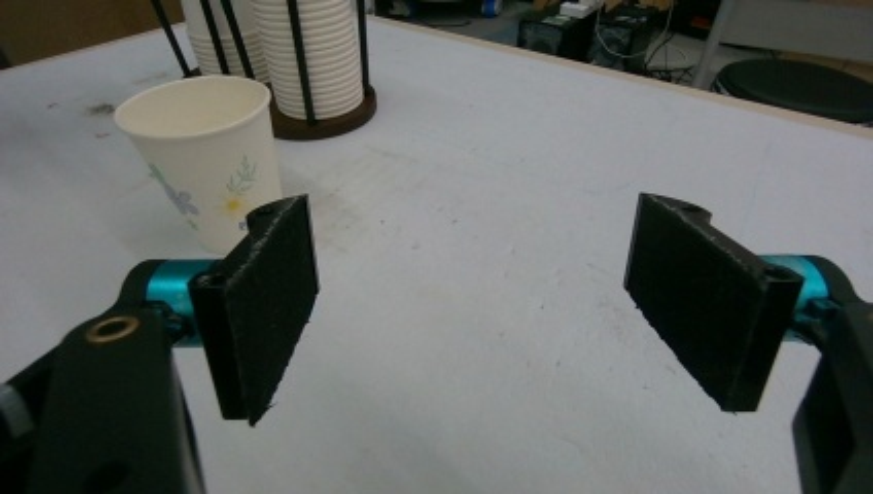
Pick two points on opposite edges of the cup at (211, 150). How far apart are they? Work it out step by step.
Real size ≈ 6.5 cm
Edge pixels: (162, 186), (268, 110)
Size in the image = sqrt((268 - 162)^2 + (186 - 110)^2) = 130 px
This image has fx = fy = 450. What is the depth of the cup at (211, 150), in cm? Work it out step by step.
Distance = focal length * real size / size in the image = 450 * 6.5 / 130 = 22.5 cm
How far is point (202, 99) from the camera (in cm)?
24.7
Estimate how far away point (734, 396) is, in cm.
7.6
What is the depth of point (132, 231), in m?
0.274
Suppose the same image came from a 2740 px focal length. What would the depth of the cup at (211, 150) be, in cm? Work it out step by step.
Distance = focal length * real size / size in the image = 2740 * 6.5 / 130 = 137.0 cm
